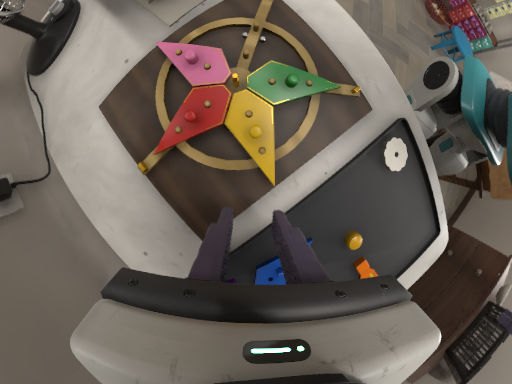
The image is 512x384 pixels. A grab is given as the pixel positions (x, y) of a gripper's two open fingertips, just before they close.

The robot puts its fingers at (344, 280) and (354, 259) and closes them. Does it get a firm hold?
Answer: No

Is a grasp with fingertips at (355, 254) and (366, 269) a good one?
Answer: Yes

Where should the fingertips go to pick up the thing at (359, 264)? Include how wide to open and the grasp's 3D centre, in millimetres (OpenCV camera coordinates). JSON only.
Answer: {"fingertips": [[349, 271], [369, 255]], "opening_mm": 47, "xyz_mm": [194, 134, 320]}

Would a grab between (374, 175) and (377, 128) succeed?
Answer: No

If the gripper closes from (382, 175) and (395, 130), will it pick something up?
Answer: Yes

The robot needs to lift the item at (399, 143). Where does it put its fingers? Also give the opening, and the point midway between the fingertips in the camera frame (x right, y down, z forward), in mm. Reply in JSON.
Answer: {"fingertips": [[390, 176], [393, 131]], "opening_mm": 77, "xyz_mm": [231, -64, 276]}

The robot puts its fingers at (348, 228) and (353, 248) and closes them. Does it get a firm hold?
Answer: Yes

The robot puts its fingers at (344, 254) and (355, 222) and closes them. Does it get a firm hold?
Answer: Yes

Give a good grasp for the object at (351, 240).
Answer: [[341, 249], [361, 227]]

